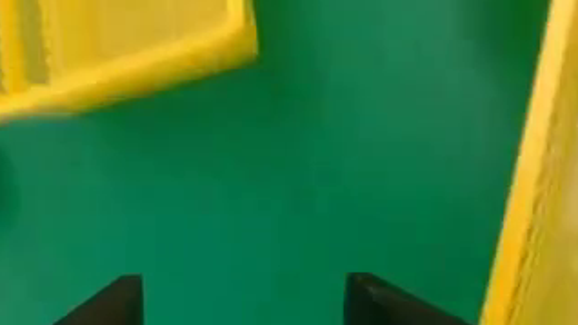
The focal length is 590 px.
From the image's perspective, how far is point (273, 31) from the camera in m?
0.231

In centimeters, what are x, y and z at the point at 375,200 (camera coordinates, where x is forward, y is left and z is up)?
(21.3, -2.9, -1.4)

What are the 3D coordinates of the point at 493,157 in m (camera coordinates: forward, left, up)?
(0.202, -0.064, 0.001)

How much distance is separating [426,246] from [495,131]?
0.140 ft

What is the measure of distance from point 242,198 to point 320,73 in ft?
0.181

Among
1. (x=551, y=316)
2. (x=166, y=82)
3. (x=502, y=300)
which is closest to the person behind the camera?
(x=502, y=300)

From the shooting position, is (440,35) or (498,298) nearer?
(498,298)

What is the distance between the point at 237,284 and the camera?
22.6cm

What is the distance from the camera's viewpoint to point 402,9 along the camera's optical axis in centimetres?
21.5

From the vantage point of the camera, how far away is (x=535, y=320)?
19.5 centimetres

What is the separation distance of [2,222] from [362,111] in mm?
179

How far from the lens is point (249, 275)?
0.225 meters

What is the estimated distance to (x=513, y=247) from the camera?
13.9cm

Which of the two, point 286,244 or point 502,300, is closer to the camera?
point 502,300

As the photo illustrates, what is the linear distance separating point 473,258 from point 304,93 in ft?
0.268

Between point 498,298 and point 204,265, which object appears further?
point 204,265

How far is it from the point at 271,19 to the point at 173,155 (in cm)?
6.7

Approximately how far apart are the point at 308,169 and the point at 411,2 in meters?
0.067

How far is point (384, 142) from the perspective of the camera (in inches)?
8.39

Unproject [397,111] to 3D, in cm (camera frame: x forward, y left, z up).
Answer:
(21.2, -3.6, 1.7)

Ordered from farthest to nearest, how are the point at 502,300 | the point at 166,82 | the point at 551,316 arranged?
the point at 166,82, the point at 551,316, the point at 502,300

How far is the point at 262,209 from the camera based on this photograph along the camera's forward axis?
0.226m

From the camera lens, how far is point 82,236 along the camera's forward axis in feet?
0.827
